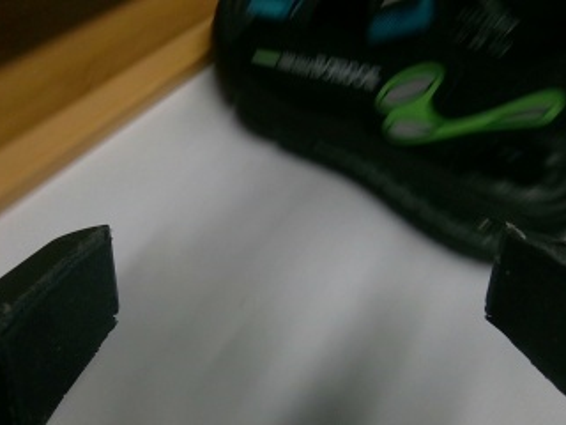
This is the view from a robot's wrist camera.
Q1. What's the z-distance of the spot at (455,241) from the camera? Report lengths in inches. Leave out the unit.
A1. 6.3

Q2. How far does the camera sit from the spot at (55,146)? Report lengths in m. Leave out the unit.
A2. 0.163

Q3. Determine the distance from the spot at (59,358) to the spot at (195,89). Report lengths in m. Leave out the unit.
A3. 0.163

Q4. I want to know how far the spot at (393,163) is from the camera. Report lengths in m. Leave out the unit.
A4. 0.157

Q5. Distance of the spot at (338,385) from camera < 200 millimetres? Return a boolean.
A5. True

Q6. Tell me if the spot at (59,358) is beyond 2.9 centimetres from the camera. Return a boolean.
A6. True

